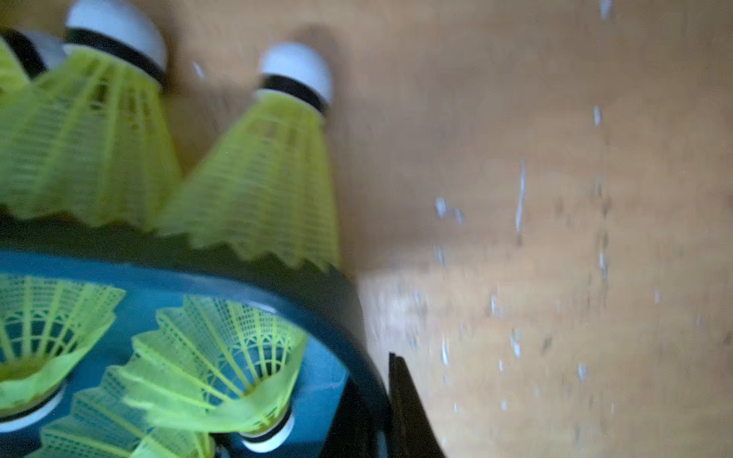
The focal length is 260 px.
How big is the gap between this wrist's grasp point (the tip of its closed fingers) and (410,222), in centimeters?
6.7

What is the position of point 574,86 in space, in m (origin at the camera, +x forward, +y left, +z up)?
(0.122, -0.099, 0.063)

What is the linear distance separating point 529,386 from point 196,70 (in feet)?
0.771

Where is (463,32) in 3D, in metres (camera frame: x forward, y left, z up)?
(0.115, -0.043, 0.081)

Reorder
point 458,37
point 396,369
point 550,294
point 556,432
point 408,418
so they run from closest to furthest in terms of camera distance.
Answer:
point 408,418 → point 396,369 → point 458,37 → point 550,294 → point 556,432

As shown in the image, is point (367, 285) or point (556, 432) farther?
point (556, 432)

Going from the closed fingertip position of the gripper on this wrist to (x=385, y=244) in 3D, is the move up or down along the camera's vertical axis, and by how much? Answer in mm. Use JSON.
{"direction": "up", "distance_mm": 43}

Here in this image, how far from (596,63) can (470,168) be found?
7.3 centimetres

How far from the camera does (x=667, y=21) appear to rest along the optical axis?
0.388 feet

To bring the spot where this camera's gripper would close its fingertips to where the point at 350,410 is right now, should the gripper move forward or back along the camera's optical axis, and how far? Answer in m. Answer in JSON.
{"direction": "back", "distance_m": 0.025}

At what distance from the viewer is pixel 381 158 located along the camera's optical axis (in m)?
0.123

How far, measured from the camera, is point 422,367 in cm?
14.9

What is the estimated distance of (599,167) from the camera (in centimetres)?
13.0

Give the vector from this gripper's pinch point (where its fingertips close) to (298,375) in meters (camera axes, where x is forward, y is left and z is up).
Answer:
(0.030, 0.034, -0.016)

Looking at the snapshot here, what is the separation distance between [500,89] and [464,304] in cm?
10.2

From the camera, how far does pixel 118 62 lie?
9.1 centimetres

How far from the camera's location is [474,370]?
15.1 cm

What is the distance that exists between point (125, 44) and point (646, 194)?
24.1 cm

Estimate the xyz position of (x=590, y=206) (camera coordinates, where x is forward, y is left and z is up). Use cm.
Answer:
(13.4, -11.6, 1.0)

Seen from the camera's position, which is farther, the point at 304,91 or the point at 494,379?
the point at 494,379

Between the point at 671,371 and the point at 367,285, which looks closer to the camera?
the point at 367,285

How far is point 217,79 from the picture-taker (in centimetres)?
11.2

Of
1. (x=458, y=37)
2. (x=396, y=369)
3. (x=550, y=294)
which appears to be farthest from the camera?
(x=550, y=294)

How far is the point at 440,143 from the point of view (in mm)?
124

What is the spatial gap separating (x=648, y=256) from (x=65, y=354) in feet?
0.962

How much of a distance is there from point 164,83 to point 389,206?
11.0 centimetres

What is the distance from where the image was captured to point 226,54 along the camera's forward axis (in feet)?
0.362
